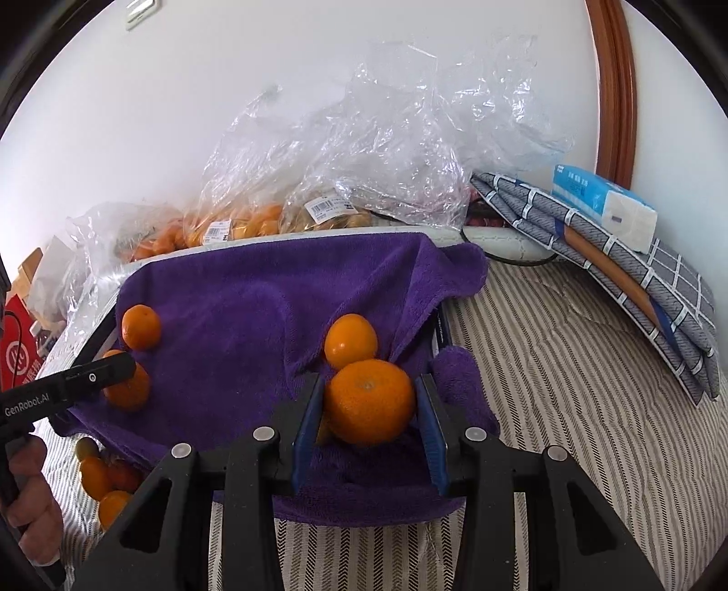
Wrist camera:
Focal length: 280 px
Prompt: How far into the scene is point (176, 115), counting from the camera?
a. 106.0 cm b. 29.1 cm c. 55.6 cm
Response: b.

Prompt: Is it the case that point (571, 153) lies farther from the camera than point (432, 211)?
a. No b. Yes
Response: b.

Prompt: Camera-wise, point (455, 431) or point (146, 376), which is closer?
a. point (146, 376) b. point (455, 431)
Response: b.

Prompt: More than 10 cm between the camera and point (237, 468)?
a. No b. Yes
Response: a.

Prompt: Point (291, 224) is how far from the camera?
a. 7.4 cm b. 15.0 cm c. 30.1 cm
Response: c.

